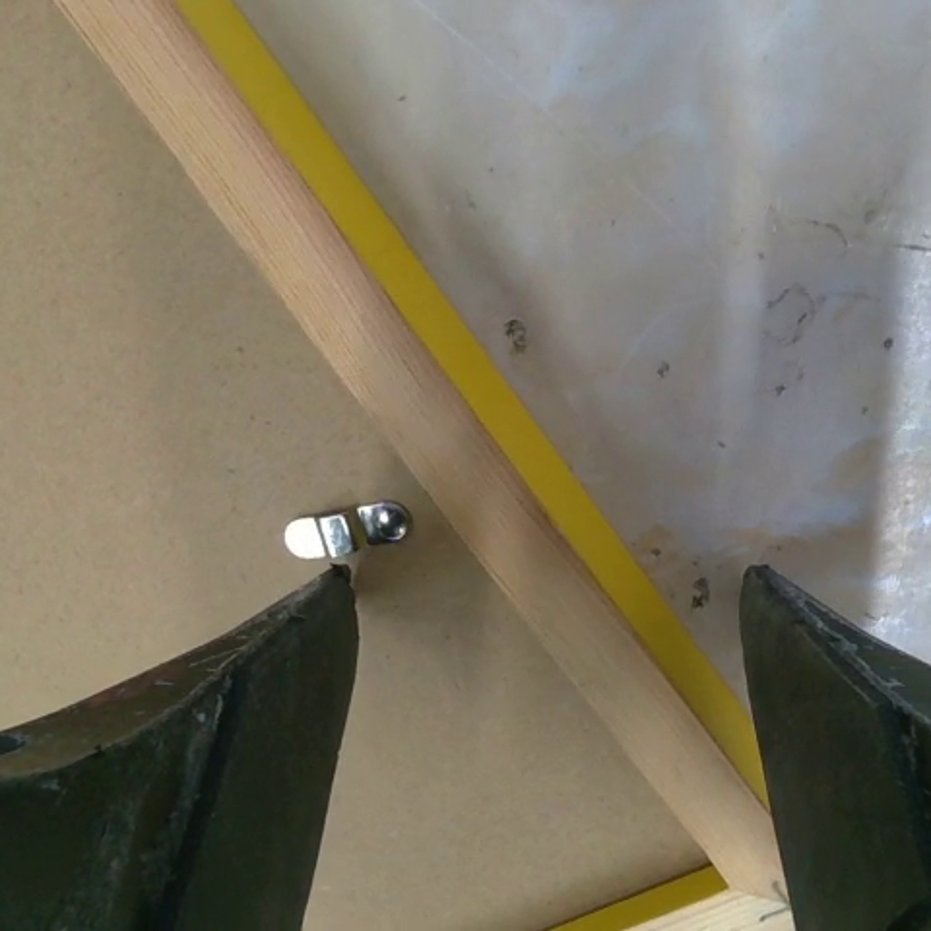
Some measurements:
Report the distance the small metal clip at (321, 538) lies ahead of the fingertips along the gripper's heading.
1.1cm
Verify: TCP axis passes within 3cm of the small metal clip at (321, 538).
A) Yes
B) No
B
